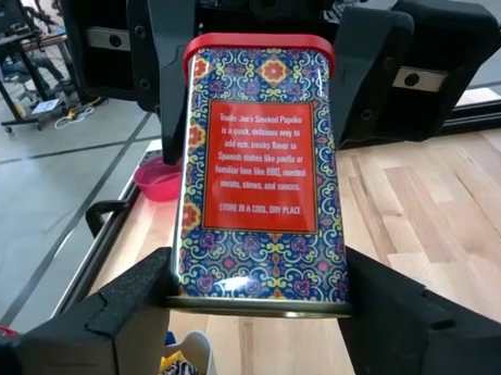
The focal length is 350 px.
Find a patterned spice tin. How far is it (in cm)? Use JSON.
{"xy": [260, 254], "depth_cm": 8.8}
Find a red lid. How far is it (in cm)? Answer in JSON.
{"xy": [214, 39], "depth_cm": 11.0}
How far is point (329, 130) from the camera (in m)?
0.101
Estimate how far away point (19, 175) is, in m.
3.103
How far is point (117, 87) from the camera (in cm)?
18.8
